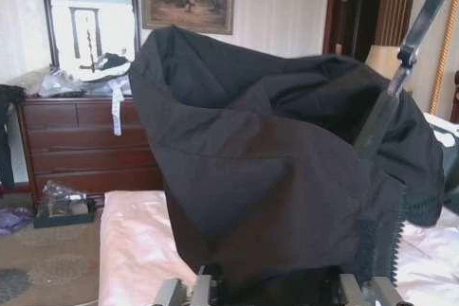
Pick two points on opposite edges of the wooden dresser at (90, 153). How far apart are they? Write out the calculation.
True size: about 86.5 cm
Endpoints: (81, 97), (99, 205)
Size in pixels = sqrt((99 - 81)^2 + (205 - 97)^2) = 109 px
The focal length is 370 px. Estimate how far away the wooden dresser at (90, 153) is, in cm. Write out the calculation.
Distance from the camera = focal length * true size / size in pixels = 370 * 86.5 / 109 = 293.6 cm
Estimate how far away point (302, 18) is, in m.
3.679
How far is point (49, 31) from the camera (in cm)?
294.8
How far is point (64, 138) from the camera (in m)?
2.864
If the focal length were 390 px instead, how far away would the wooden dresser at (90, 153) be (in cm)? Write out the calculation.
Distance from the camera = focal length * true size / size in pixels = 390 * 86.5 / 109 = 309.5 cm
